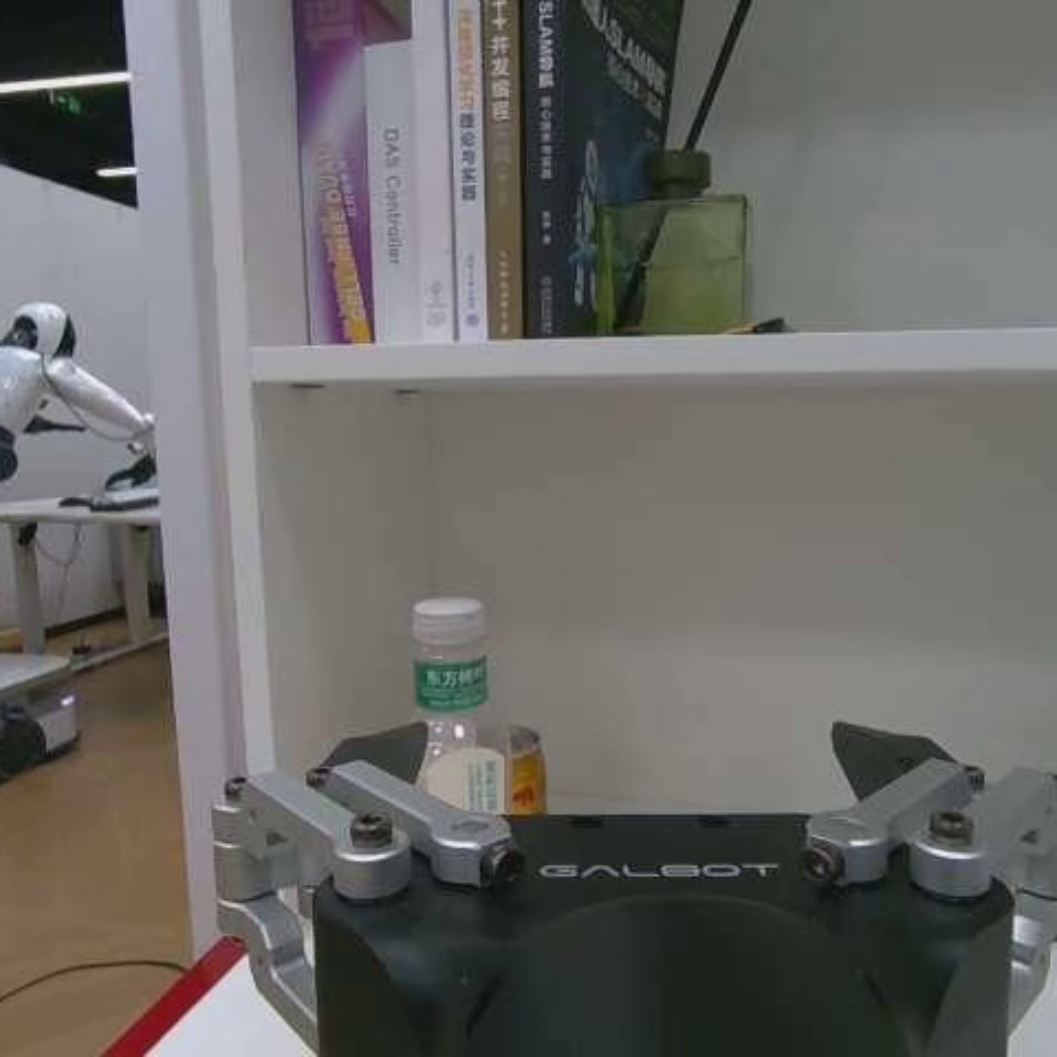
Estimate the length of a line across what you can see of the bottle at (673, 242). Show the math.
Real span ≈ 8.8 cm
Opposite edges: (600, 242), (747, 242)
Span in the image = 747 − 600 = 147 px
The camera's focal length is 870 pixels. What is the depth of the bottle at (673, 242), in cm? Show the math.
Distance from the camera = focal length × real span / span in the image = 870 × 8.8 / 147 = 52.1 cm
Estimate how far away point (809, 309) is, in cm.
62.0
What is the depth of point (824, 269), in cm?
61.4
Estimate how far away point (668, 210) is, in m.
0.510
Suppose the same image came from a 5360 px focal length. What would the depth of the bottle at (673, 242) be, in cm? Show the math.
Distance from the camera = focal length × real span / span in the image = 5360 × 8.8 / 147 = 320.9 cm
